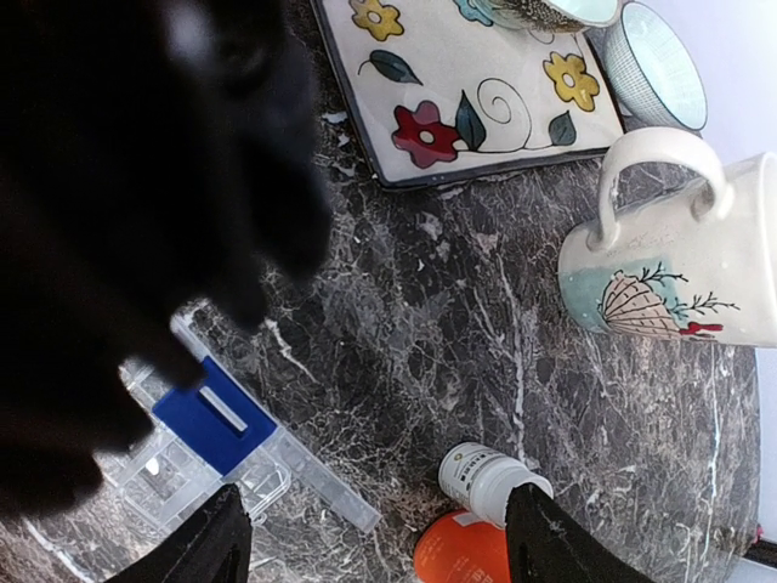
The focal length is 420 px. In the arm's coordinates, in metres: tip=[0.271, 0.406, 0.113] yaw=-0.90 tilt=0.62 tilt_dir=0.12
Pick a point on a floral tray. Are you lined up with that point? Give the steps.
Floral tray: pixel (457, 97)
Going straight down, the gripper lands at: (304, 417)
Gap right in the picture ~ 0.081 m
Gap up in the picture ~ 0.170 m
Picture right, in the arm's axes = (cos(yaw), sin(yaw)) = (cos(-0.90), sin(-0.90)) = (0.622, -0.783)
Picture up, in the arm's axes = (-sin(yaw), cos(yaw)) = (0.783, 0.622)
Move = gap right * picture right + gap up * picture up = 0.081 * (0.622, -0.783) + 0.170 * (0.783, 0.622) = (0.183, 0.042) m
Goal = tip + move = (0.271, 0.406) + (0.183, 0.042) = (0.454, 0.448) m
Length of the move = sqrt(0.183**2 + 0.042**2) = 0.188 m
Lined up (within 0.02 m)? 0.188 >= 0.02, so no
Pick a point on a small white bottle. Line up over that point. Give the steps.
Small white bottle: pixel (478, 476)
Going straight down, the gripper lands at: (304, 417)
Gap right in the picture ~ 0.073 m
Gap up in the picture ~ -0.027 m
Picture right, in the arm's axes = (cos(yaw), sin(yaw)) = (cos(-0.90), sin(-0.90)) = (0.622, -0.783)
Picture up, in the arm's axes = (-sin(yaw), cos(yaw)) = (0.783, 0.622)
Move = gap right * picture right + gap up * picture up = 0.073 * (0.622, -0.783) + (-0.027) * (0.783, 0.622) = (0.024, -0.074) m
Goal = tip + move = (0.271, 0.406) + (0.024, -0.074) = (0.295, 0.332) m
Length of the move = sqrt(0.024**2 + (-0.074)**2) = 0.078 m
Lined up already (within 0.02 m)? 0.078 >= 0.02, so no
